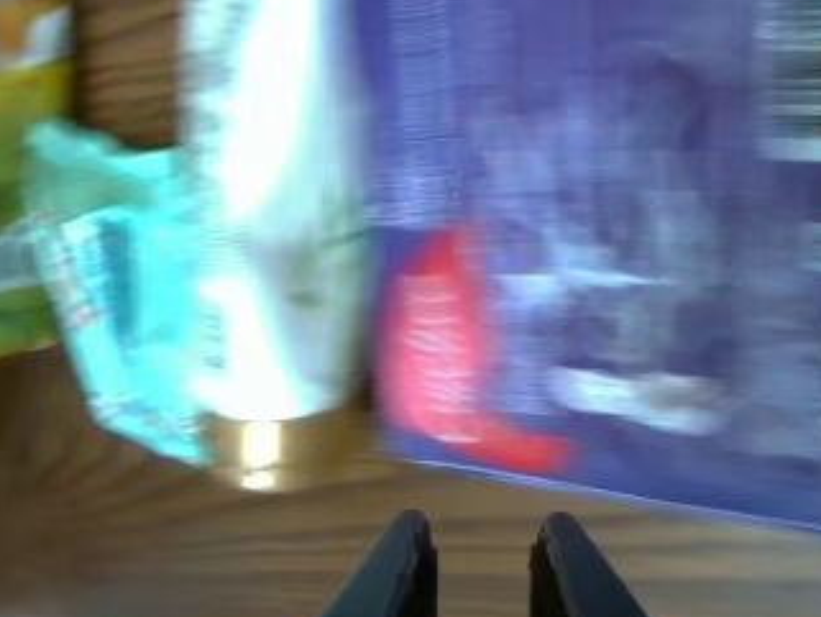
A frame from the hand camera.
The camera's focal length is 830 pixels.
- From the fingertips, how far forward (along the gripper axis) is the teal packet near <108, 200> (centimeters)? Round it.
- 17 centimeters
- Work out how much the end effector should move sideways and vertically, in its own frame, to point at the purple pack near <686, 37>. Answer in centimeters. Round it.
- 3 centimeters to the right, 5 centimeters up
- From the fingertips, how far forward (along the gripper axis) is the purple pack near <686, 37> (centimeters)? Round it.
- 7 centimeters
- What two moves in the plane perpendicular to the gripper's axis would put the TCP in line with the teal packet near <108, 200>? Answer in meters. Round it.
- 0.12 meters to the left, 0.02 meters down
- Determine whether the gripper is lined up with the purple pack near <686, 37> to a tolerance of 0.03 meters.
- No
